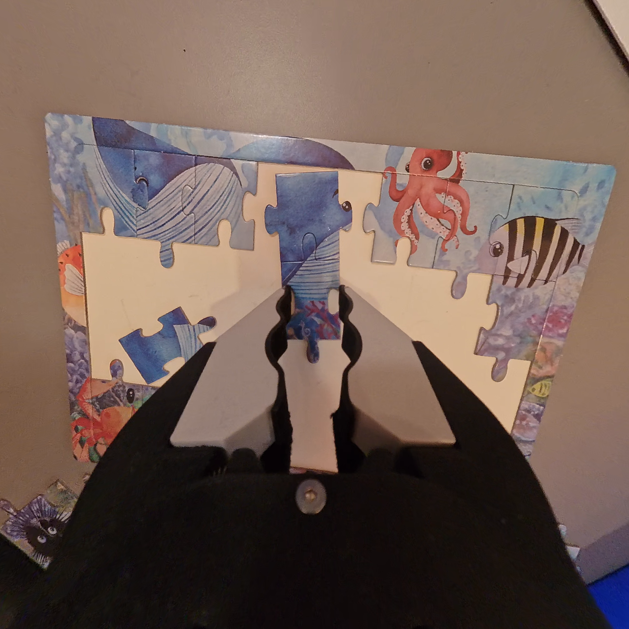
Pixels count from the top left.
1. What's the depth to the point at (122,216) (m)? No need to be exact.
The camera is 0.15 metres from the point at (122,216).
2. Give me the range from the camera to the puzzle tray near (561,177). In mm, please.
Roughly 138 millimetres from the viewpoint.
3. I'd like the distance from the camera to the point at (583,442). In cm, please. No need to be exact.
Estimated at 17 centimetres.
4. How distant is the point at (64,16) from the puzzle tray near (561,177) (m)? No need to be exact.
0.27 metres or so.
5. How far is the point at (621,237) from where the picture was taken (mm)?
I'd estimate 142 millimetres.
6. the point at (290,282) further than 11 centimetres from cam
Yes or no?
yes
